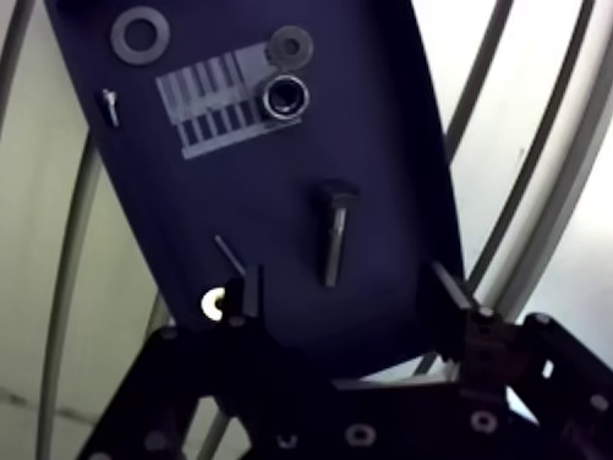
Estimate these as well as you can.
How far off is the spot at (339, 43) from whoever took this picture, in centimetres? 18.2 centimetres
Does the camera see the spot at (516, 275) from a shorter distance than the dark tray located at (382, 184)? no
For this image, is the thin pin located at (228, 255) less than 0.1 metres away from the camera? no
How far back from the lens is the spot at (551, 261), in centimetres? 23.2 centimetres
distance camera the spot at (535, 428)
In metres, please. 0.092 metres
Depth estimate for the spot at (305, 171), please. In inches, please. 7.8 inches
